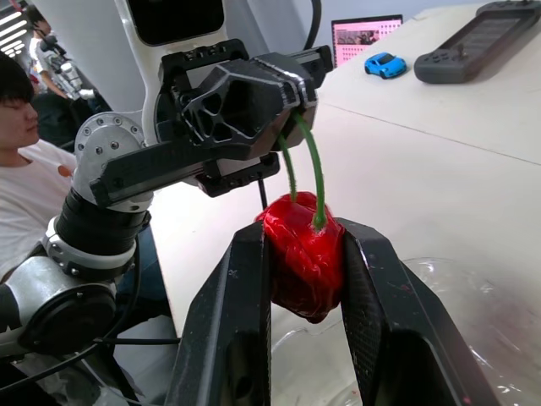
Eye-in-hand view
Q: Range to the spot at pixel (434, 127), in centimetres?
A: about 41.9 cm
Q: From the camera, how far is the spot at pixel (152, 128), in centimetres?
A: about 15.5 cm
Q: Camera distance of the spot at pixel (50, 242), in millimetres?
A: about 247 mm
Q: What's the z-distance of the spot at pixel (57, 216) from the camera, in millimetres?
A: about 261 mm
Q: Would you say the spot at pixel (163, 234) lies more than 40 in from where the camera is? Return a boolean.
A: false
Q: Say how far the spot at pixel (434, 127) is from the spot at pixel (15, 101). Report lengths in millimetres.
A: about 987 mm
